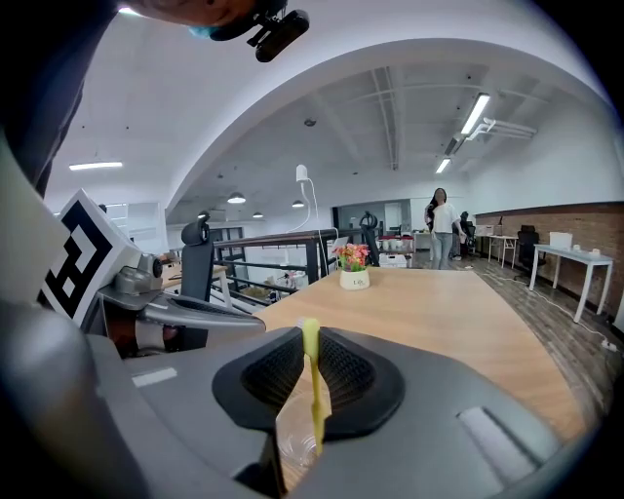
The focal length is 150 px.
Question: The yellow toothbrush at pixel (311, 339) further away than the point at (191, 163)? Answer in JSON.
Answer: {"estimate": false}

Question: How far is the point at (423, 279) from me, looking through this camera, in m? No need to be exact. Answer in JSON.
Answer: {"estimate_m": 0.6}

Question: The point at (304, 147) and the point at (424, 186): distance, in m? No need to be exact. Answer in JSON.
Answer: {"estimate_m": 4.3}

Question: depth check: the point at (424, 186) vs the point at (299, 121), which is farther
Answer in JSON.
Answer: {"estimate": "point at (424, 186)"}

